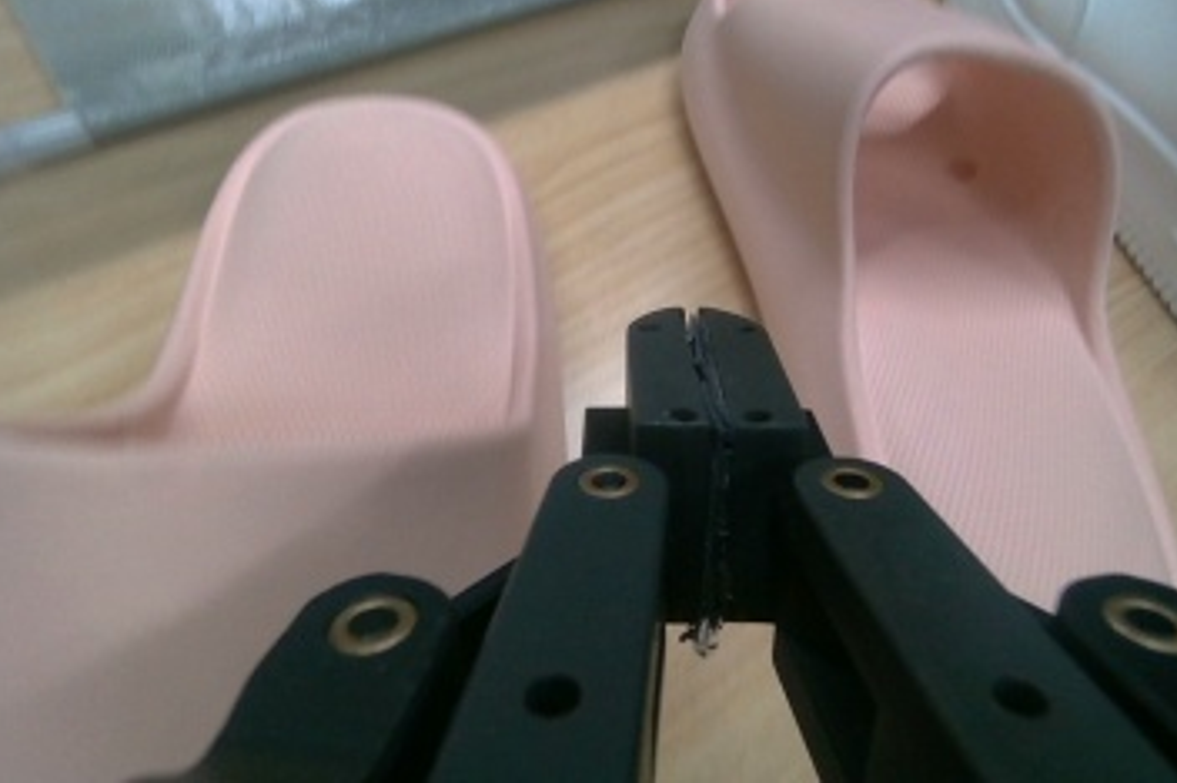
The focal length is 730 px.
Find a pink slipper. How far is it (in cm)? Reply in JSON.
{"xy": [904, 142], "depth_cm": 25.0}
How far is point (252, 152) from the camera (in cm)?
19.6
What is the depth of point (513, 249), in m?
0.206
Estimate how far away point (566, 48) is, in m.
0.275
